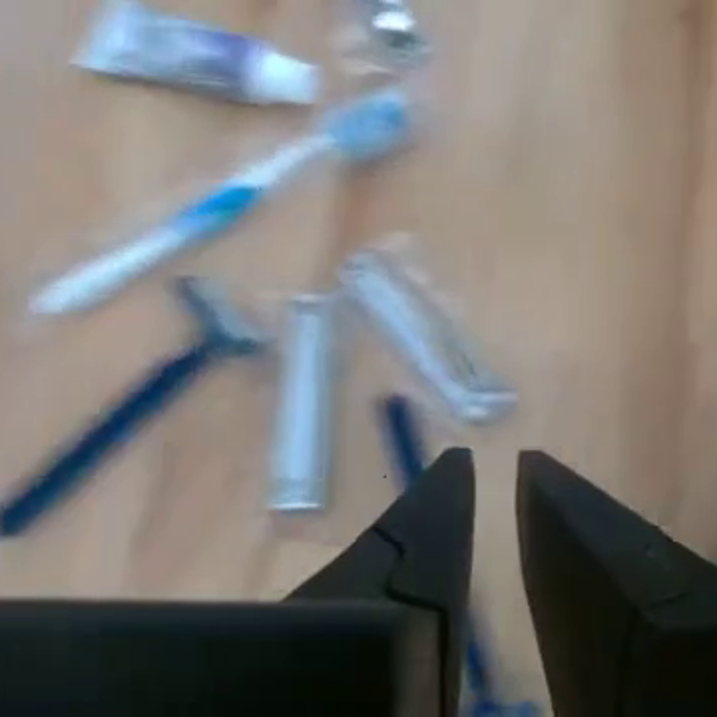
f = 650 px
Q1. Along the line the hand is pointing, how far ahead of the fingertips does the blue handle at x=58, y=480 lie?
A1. about 10 centimeters

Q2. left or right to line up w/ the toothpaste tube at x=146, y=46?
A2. left

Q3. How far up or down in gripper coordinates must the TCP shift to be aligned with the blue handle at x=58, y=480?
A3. 6 centimeters down

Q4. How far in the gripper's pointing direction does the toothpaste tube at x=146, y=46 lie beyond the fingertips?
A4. about 19 centimeters

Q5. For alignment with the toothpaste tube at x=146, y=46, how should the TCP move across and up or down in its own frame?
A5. 13 centimeters to the left, 8 centimeters up

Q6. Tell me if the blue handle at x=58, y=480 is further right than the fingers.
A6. no

